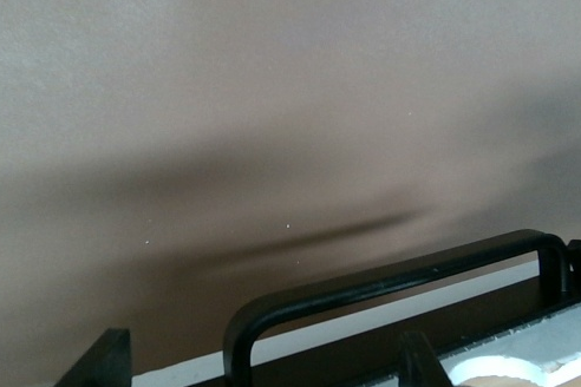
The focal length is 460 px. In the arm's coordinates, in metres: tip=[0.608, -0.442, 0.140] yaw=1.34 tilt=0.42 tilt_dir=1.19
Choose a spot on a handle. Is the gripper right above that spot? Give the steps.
Handle: at (269, 310)
Where the gripper would land: (261, 333)
Offset right in the image ≈ 0.004 m
Offset up in the image ≈ 0.007 m
Image right, in the arm's axes = (cos(yaw), sin(yaw)) = (cos(1.34), sin(1.34)) = (0.229, 0.973)
Image up, in the arm's axes = (-sin(yaw), cos(yaw)) = (-0.973, 0.229)
Move = offset right * image right + offset up * image up = 0.004 * (0.229, 0.973) + 0.007 * (-0.973, 0.229) = (-0.006, 0.005) m
New position = tip + move = (0.608, -0.442) + (-0.006, 0.005) = (0.602, -0.437) m
Distance to move = sqrt((-0.006)^2 + 0.005^2) = 0.008 m
Lined up (within 0.02 m)? 0.008 < 0.02, so yes
